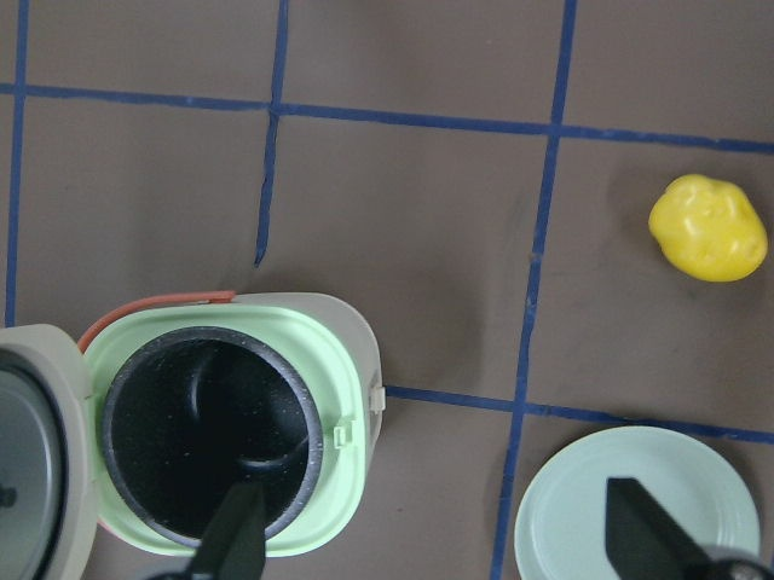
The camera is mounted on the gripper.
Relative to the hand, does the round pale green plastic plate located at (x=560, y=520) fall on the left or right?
right

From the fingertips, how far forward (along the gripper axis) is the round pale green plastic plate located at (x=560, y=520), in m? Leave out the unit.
0.315

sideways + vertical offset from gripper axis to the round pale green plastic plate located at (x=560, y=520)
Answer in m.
0.136 right; 0.174 down

